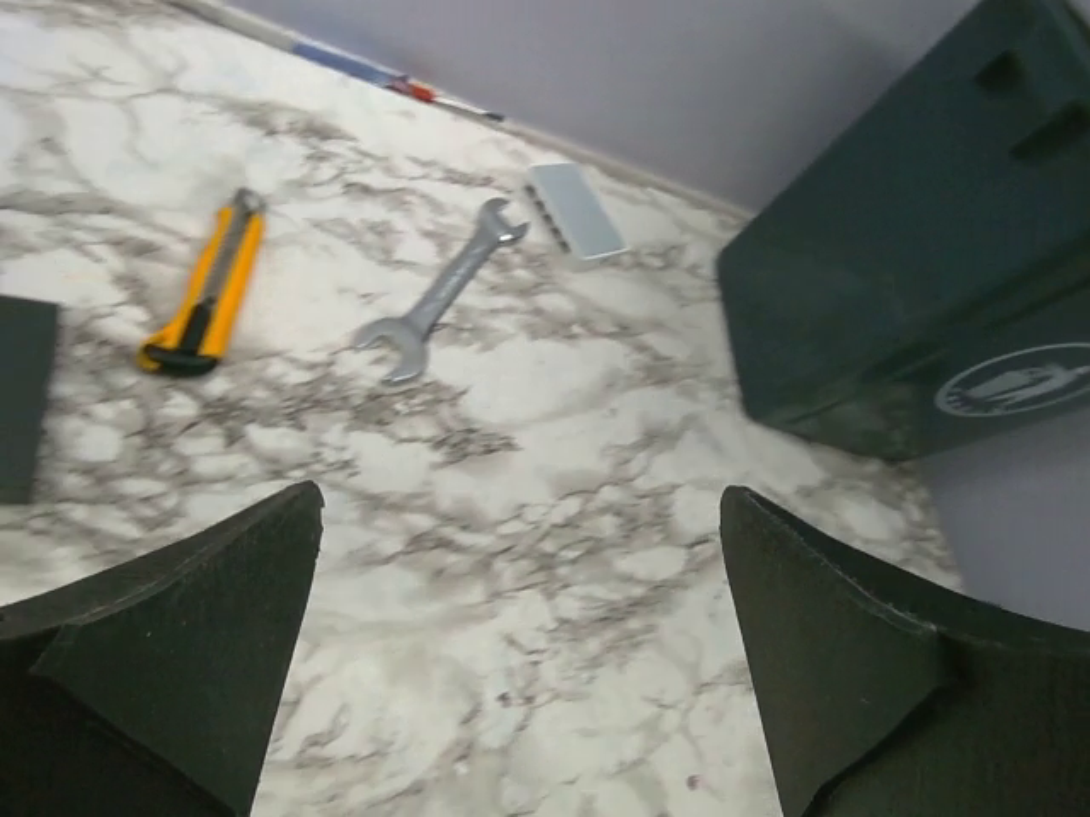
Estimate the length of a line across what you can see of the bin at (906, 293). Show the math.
Real size ≈ 37.8 cm
Edge pixels: (903, 77), (903, 458)
Size in pixels = 458 - 77 = 381 px
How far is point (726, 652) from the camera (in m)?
0.513
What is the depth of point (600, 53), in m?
0.609
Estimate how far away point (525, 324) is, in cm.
54.3
